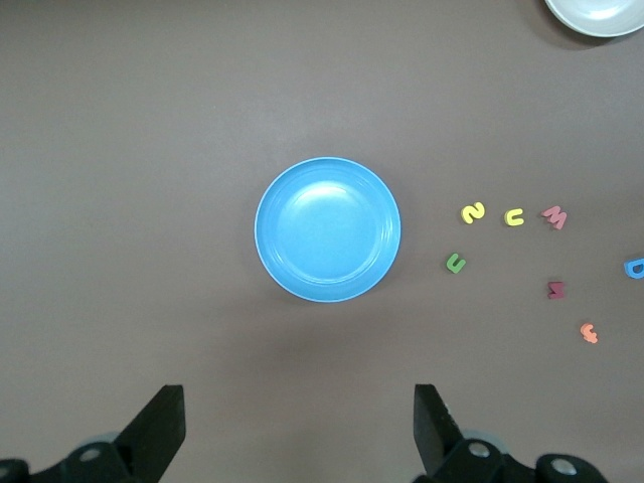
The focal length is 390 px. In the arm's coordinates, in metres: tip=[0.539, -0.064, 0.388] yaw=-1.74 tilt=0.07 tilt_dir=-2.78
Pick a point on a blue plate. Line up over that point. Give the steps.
Blue plate: pixel (327, 220)
Where the gripper would land: (307, 249)
Error right in the picture: about 0.028 m
Error up in the picture: about 0.039 m
Picture right, in the arm's axes = (cos(yaw), sin(yaw)) = (cos(-1.74), sin(-1.74)) = (-0.168, -0.986)
Picture up, in the arm's axes = (-sin(yaw), cos(yaw)) = (0.986, -0.168)
Move = error right * picture right + error up * picture up = 0.028 * (-0.168, -0.986) + 0.039 * (0.986, -0.168) = (0.034, -0.034) m
Target = tip + move = (0.539, -0.064) + (0.034, -0.034) = (0.573, -0.098) m
Distance to move = sqrt(0.034^2 + (-0.034)^2) = 0.048 m
Already lined up (within 0.02 m)? 0.048 >= 0.02, so no
